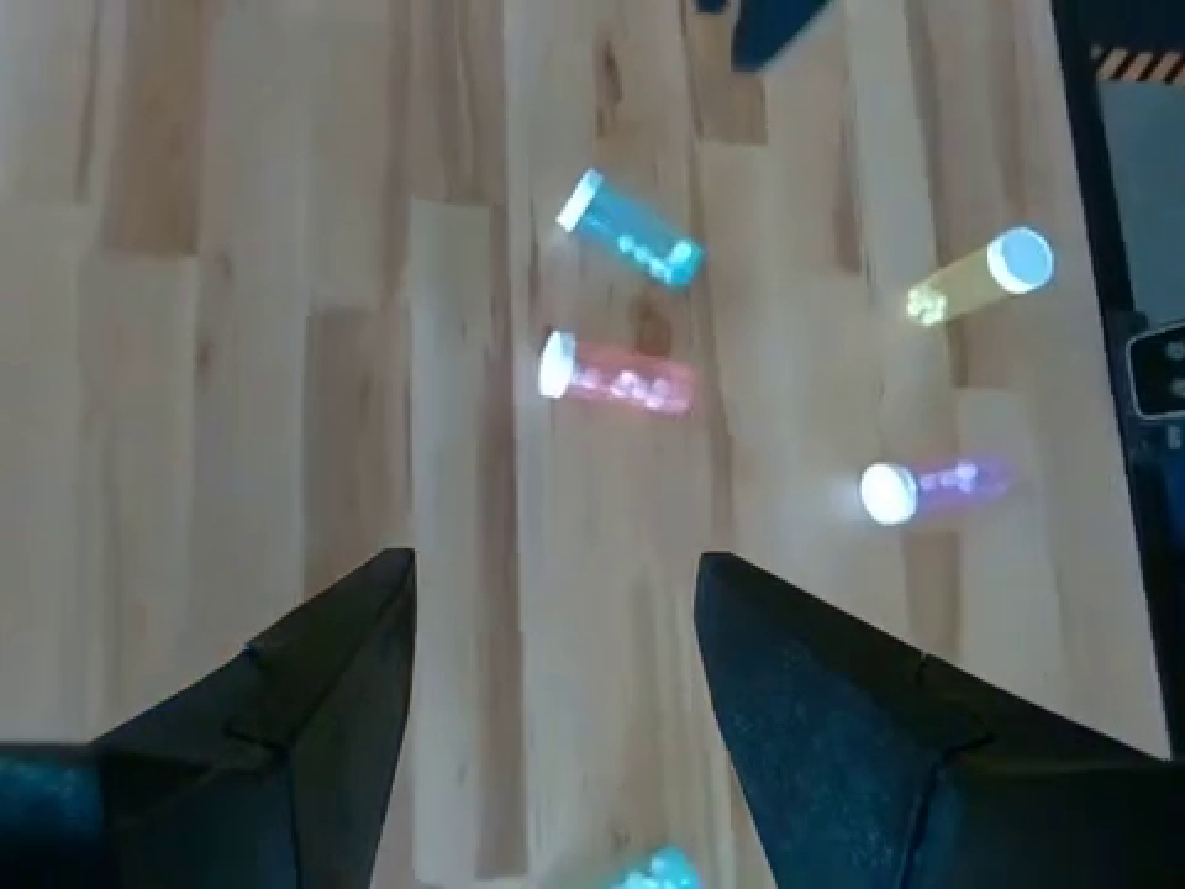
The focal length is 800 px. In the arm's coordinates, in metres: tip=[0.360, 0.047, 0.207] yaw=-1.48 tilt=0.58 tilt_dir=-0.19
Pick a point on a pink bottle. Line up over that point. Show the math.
Pink bottle: at (588, 371)
Going straight down, the gripper lands at: (429, 608)
Gap right in the image ~ 0.065 m
Gap up in the image ~ 0.099 m
Image right, in the arm's axes = (cos(yaw), sin(yaw)) = (cos(-1.48), sin(-1.48)) = (0.091, -0.996)
Image up, in the arm's axes = (-sin(yaw), cos(yaw)) = (0.996, 0.091)
Move = gap right * image right + gap up * image up = 0.065 * (0.091, -0.996) + 0.099 * (0.996, 0.091) = (0.105, -0.056) m
Goal = tip + move = (0.360, 0.047) + (0.105, -0.056) = (0.465, -0.009) m
Length of the move = sqrt(0.105**2 + (-0.056)**2) = 0.119 m
Lined up before the move (within 0.02 m)? 0.119 >= 0.02, so no
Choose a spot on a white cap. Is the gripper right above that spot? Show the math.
White cap: at (1018, 250)
Going straight down, the gripper lands at: (429, 608)
Gap right in the image ~ 0.239 m
Gap up in the image ~ 0.147 m
Image right, in the arm's axes = (cos(yaw), sin(yaw)) = (cos(-1.48), sin(-1.48)) = (0.091, -0.996)
Image up, in the arm's axes = (-sin(yaw), cos(yaw)) = (0.996, 0.091)
Move = gap right * image right + gap up * image up = 0.239 * (0.091, -0.996) + 0.147 * (0.996, 0.091) = (0.168, -0.225) m
Goal = tip + move = (0.360, 0.047) + (0.168, -0.225) = (0.528, -0.178) m
Length of the move = sqrt(0.168**2 + (-0.225)**2) = 0.281 m
Lined up (within 0.02 m)? 0.281 >= 0.02, so no
